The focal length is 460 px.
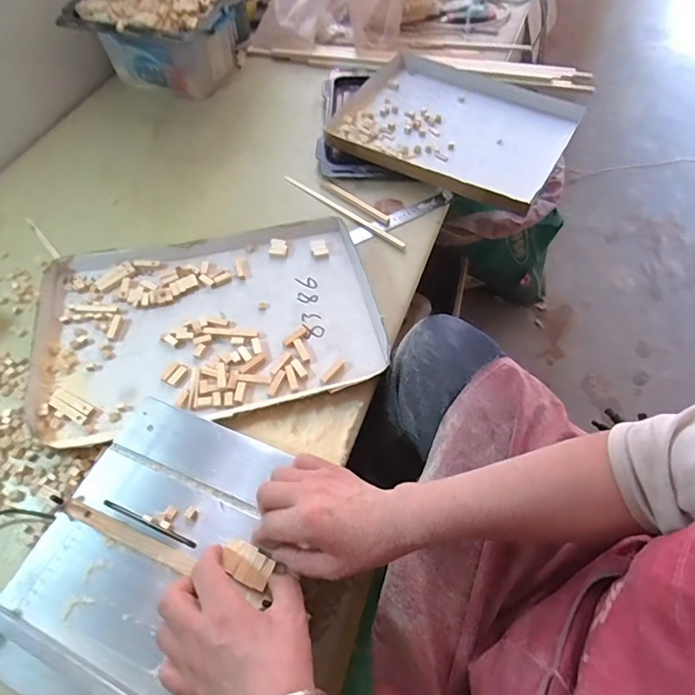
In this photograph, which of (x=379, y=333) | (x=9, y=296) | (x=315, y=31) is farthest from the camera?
(x=315, y=31)

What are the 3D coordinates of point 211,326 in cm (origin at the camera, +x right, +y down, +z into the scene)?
(-19.3, -2.9, 65.4)

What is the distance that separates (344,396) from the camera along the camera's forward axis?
1.963 ft

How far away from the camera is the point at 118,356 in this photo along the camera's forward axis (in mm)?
633

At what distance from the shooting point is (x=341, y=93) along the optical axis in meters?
0.995

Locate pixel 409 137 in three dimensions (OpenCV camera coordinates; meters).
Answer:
(0.114, -0.387, 0.851)

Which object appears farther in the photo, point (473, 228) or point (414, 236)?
point (473, 228)

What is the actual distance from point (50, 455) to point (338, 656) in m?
0.498

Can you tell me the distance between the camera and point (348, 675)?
67.9cm

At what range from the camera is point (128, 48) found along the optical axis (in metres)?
0.924

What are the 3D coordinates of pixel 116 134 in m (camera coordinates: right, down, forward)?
(-0.460, -0.423, 0.917)

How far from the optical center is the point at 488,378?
1.645 ft

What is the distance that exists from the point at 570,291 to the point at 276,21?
117.0 cm

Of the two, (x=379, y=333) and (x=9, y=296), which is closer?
(x=379, y=333)

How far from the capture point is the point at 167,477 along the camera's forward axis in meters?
0.468

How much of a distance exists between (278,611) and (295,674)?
0.154ft

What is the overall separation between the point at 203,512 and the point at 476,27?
124.3 centimetres

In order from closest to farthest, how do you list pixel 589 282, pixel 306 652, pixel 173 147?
pixel 306 652, pixel 173 147, pixel 589 282

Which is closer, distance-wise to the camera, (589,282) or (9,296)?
(9,296)

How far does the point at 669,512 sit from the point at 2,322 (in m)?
0.832

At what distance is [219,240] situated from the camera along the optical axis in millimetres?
767

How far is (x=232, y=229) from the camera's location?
780 mm

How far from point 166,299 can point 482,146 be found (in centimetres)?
61.4
